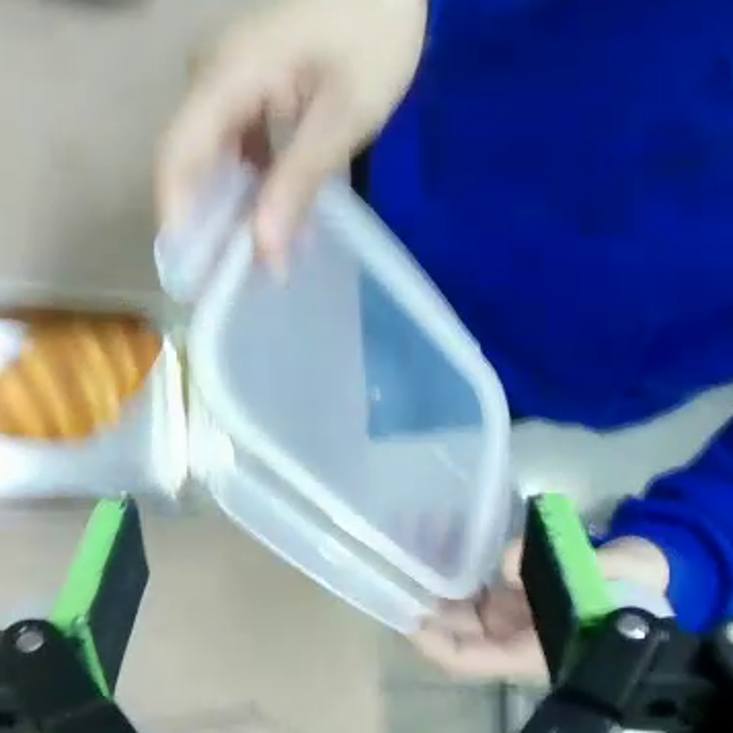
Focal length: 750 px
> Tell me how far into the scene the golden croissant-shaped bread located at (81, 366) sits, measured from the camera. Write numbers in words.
seventeen inches
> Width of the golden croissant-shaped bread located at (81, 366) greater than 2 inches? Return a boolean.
true
